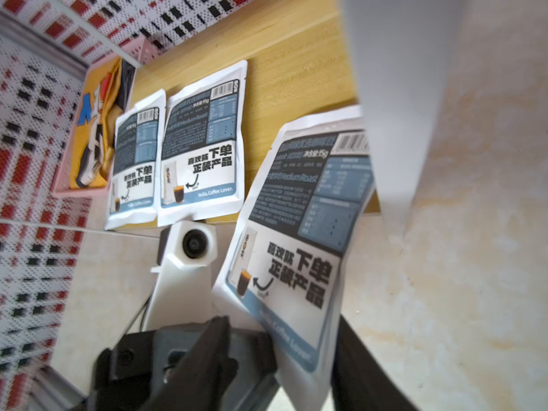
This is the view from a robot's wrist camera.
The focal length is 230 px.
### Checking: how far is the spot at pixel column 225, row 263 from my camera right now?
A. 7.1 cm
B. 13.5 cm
B

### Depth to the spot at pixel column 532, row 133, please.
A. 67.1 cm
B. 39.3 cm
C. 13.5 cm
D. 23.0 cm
D

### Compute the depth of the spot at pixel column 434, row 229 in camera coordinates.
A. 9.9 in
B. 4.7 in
A

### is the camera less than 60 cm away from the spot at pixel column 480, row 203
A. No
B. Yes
B

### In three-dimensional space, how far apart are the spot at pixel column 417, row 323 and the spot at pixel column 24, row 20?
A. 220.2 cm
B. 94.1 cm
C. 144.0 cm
B

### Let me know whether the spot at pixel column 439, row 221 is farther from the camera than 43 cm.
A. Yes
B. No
B

